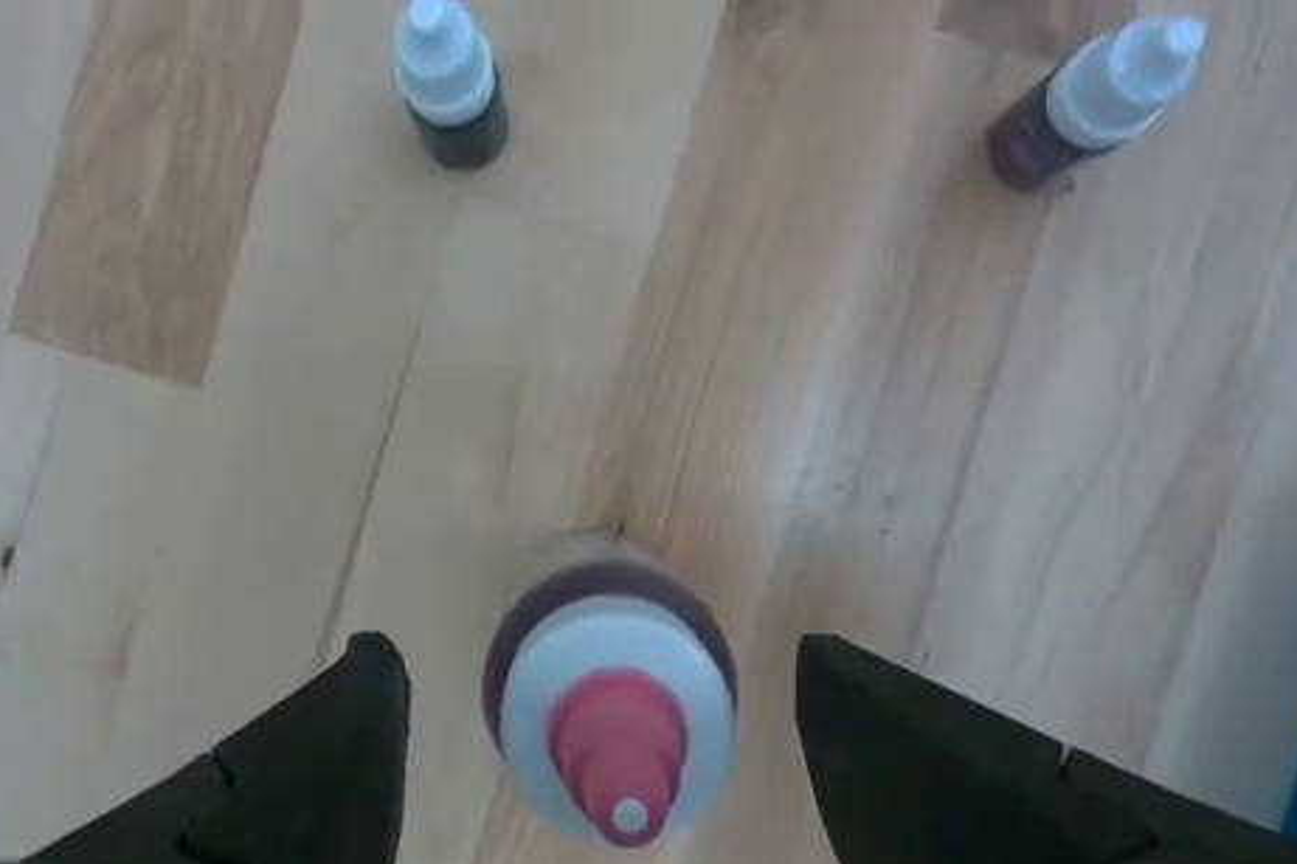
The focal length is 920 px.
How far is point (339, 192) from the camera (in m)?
0.198
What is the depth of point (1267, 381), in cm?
18.8
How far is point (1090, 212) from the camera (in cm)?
18.9
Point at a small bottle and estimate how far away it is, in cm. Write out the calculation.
Pixel: (1087, 111)
Endpoints: (1072, 57), (1127, 139)
Size in pixels = sqrt((1127 - 1072)^2 + (139 - 57)^2) = 99 px
Actual size ≈ 1.8 cm
Depth = focal length * actual size / size in pixels = 920 * 1.8 / 99 = 16.7 cm
